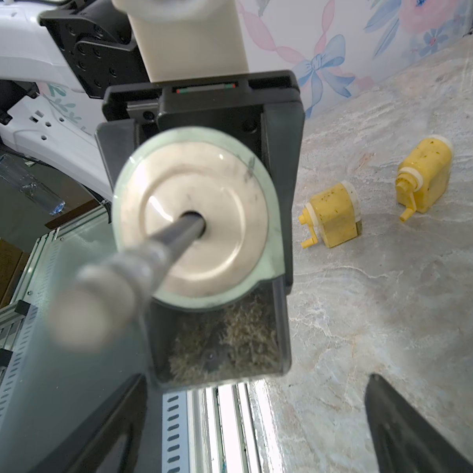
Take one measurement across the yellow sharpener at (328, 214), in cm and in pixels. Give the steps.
Actual size ≈ 9.0 cm
Opposite edges: (325, 189), (333, 246)
Size in pixels = √((333 - 325)² + (246 - 189)²) = 58 px
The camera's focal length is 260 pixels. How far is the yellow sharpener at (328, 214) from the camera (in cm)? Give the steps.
Distance = focal length × actual size / size in pixels = 260 × 9.0 / 58 = 40.3 cm
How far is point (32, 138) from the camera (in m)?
0.324
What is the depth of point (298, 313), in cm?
38.8
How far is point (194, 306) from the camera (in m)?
0.091
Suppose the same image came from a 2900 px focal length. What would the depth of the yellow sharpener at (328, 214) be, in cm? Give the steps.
Distance = focal length × actual size / size in pixels = 2900 × 9.0 / 58 = 450.0 cm
